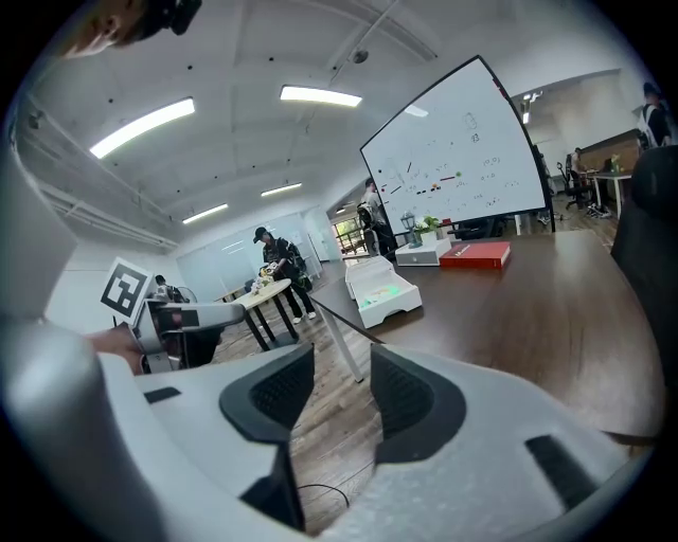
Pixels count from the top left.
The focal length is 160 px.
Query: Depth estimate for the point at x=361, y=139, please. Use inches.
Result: That's 130.0 inches.
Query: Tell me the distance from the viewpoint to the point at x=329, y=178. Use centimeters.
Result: 505.2 centimeters.
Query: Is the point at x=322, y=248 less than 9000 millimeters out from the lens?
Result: yep
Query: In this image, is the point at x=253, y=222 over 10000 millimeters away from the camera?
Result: nope
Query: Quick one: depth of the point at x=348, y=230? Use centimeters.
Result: 532.8 centimeters from the camera.
